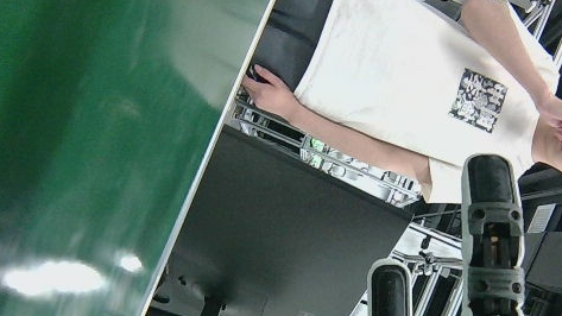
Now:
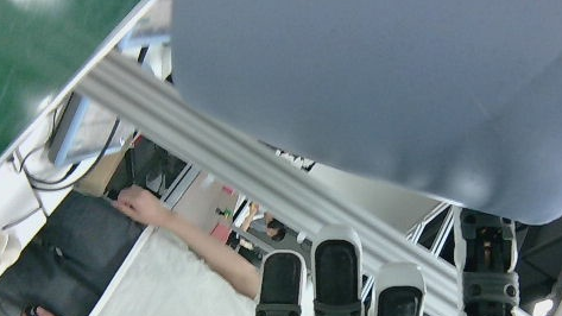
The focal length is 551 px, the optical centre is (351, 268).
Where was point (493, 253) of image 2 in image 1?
moved
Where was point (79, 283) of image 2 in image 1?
[288, 34]
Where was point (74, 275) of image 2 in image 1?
[282, 27]
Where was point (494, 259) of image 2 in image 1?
moved
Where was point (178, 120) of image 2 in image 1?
out of view
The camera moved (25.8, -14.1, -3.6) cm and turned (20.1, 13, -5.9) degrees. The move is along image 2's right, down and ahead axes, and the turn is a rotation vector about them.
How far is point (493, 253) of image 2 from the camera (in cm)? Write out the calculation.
Same point in image 1: it moved, so can't triangulate
Depth ≈ 18.7 cm
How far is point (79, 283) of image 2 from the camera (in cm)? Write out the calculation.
Same point in image 1: (288, 34)
Lens distortion: small
With the camera's turn undone = (288, 34) rotated by (-20.1, -13, 5.9) degrees = (180, 223)
Shift in x = 180 - 79 = 101 px
Pixels from centre = 180 - 351 = -171 px
Depth = (focal length · move right - pixels from centre · move ahead) / shift = (551 · 25.8 - (-171) · (-3.6)) / 101 = (14215.8 - 615.6) / 101 = 13600.2 / 101 = 134.7 cm
